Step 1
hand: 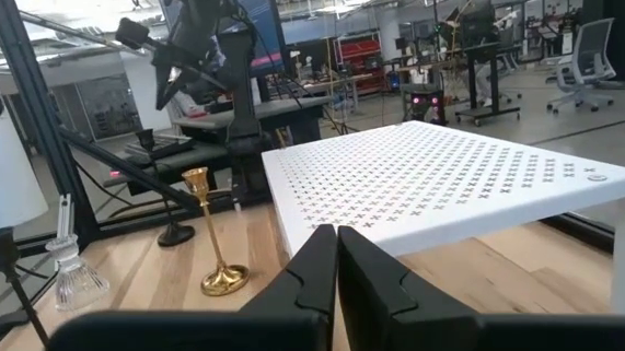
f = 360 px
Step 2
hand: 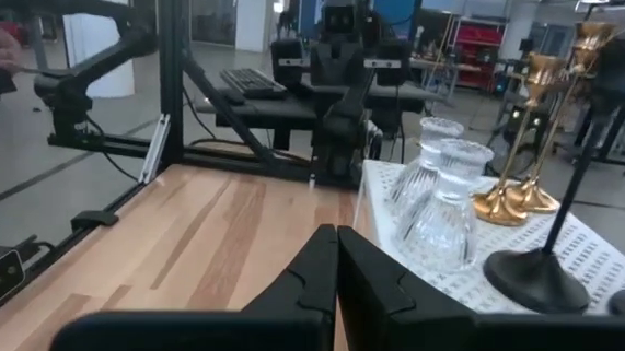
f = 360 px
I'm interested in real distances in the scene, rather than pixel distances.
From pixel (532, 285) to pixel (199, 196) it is 0.54 metres.
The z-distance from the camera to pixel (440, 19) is 4.50 metres.
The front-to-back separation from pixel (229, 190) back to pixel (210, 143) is 0.20 metres.
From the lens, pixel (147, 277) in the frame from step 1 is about 0.53 metres away.
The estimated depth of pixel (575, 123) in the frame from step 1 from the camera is 3.71 metres.
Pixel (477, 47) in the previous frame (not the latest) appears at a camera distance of 4.26 metres.
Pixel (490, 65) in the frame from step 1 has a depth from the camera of 4.38 metres.
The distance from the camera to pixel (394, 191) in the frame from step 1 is 0.27 metres.
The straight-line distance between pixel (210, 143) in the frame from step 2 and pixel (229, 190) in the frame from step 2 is 0.25 metres.
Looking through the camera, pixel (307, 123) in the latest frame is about 1.05 metres away.
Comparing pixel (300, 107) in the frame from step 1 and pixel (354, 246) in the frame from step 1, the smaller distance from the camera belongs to pixel (354, 246) in the frame from step 1.
